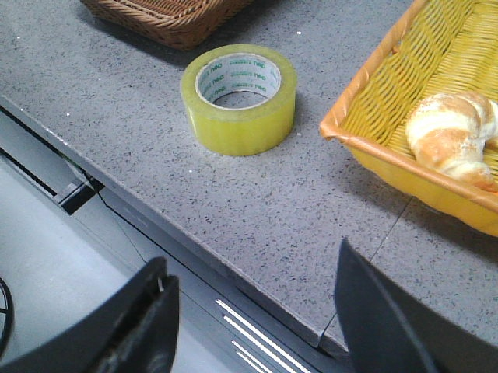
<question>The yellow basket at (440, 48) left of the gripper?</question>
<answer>No.</answer>
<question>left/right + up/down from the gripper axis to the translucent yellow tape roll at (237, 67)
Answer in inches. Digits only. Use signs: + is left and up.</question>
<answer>(+0.6, +1.5)</answer>
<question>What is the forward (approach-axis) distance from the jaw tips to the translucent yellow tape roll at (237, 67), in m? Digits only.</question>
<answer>0.315</answer>
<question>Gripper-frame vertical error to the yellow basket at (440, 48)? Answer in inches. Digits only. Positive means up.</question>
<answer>+2.2</answer>
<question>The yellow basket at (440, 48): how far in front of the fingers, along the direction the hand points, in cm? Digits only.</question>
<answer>34.7</answer>
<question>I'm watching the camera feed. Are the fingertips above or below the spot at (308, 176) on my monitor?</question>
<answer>Below.</answer>
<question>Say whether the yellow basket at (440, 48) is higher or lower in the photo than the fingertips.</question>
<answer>Higher.</answer>
